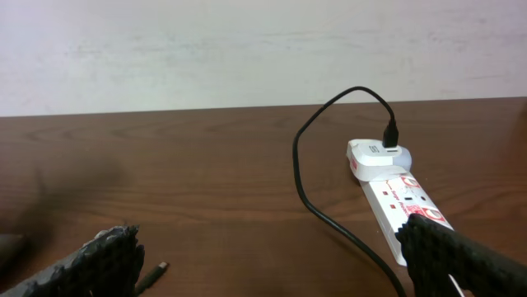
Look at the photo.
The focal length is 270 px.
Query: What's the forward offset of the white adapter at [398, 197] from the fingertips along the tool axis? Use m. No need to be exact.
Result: 0.17 m
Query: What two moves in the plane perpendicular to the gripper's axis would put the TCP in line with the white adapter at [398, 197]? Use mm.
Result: Right 151 mm, down 102 mm
